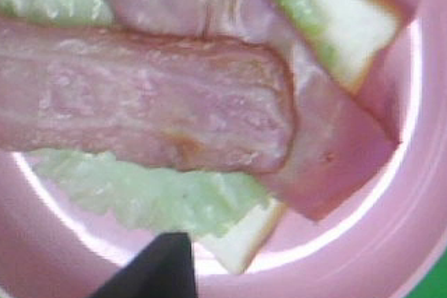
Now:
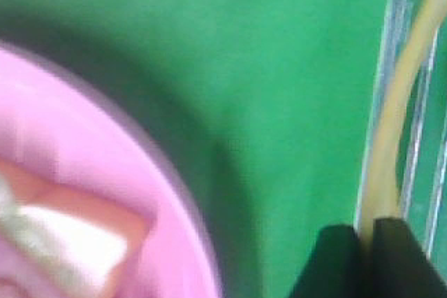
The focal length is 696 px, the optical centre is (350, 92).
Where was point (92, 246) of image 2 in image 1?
[357, 25]
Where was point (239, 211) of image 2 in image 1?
out of view
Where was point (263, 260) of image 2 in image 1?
out of view
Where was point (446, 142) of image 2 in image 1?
out of view
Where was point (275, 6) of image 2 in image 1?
out of view
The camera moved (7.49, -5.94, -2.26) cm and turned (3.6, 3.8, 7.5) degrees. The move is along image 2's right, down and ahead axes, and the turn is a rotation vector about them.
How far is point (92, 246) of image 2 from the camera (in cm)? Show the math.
Match in image 1: (357, 25)
Lens distortion: small
With the camera's turn undone = (357, 25) rotated by (-3.6, -3.8, -7.5) degrees = (305, 71)
Disparity in x = 305 - 92 = 213 px
Pixels from centre = 305 - 350 = -45 px
Depth = (focal length * move right - pixels from centre * move ahead) / disparity = (696 * 7.49 - (-45) * (-2.26)) / 213 = (5213.04 - 101.7) / 213 = 5111.34 / 213 = 24.0 cm
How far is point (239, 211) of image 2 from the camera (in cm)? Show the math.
Match in image 1: out of view, so can't triangulate
Estimated depth: about 26.4 cm
